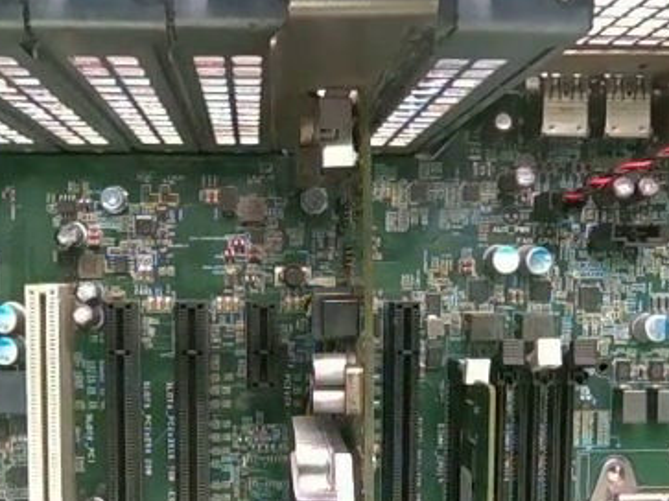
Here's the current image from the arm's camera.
the green motherboard seen at (174, 231) camera range:
21.1 centimeters.
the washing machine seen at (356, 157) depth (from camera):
Not in frame.
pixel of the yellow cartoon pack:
Yellow cartoon pack not found.
